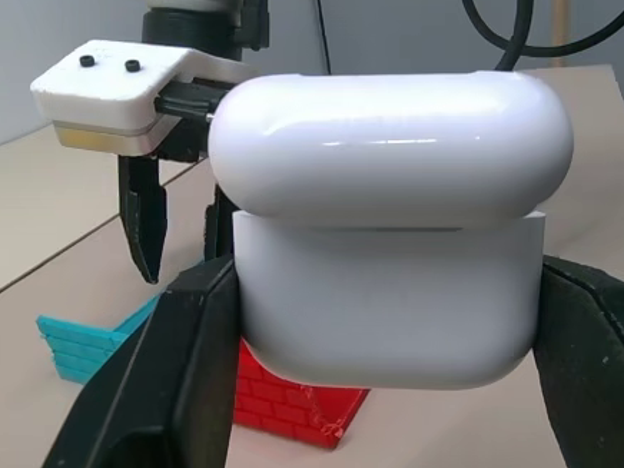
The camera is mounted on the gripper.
how far away is the spot at pixel <90, 390> from the camera in this shot
Options: 4.4 cm | 6.6 cm | 2.0 cm | 3.0 cm

6.6 cm

Give the depth of the spot at pixel <252, 228> relative to the camera.
Options: 5.7 cm | 8.7 cm

8.7 cm

In this picture, how far from the camera is the spot at pixel <321, 358>?
Options: 15.1 cm | 9.0 cm | 25.5 cm

9.0 cm

Estimate depth: the spot at pixel <361, 355>.
Options: 23.7 cm | 14.5 cm | 8.9 cm | 38.6 cm

8.9 cm

Please compare the spot at pixel <305, 145> and the spot at pixel <611, 216> and say which is nearer to the camera.
Options: the spot at pixel <611, 216> | the spot at pixel <305, 145>

the spot at pixel <305, 145>

Range to the spot at pixel <455, 319>?
Options: 8.6 cm | 14.6 cm | 24.8 cm

8.6 cm

